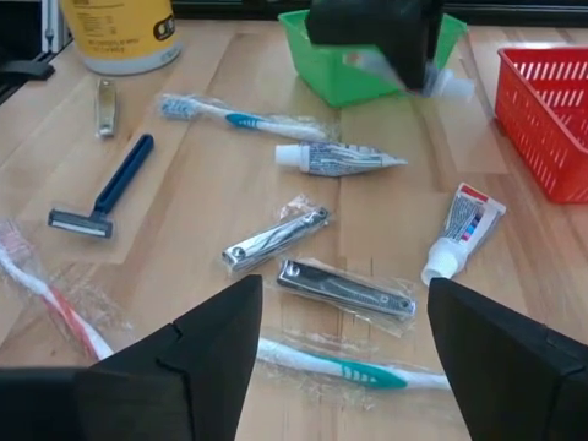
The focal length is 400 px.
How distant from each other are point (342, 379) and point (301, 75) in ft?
1.015

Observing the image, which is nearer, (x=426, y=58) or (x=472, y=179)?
(x=426, y=58)

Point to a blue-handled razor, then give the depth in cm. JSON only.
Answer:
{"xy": [114, 185], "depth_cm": 30.3}

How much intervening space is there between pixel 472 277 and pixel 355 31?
15.9cm

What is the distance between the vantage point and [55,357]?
0.217 meters

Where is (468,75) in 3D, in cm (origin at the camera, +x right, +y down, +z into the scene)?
(18.9, -15.7, 41.9)

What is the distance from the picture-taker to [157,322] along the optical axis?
22.9 cm

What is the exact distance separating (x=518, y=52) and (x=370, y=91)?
0.131 m

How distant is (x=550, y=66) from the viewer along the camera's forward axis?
0.338 meters

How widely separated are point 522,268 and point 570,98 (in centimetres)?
21.6

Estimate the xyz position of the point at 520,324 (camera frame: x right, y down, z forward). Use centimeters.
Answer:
(4.4, 2.0, 7.4)

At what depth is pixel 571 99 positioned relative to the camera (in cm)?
35.6

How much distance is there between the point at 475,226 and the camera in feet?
0.811

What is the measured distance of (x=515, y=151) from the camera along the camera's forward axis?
325mm

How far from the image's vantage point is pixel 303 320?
226 millimetres

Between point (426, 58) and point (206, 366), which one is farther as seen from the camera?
point (426, 58)

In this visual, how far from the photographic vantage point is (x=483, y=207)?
0.267 metres
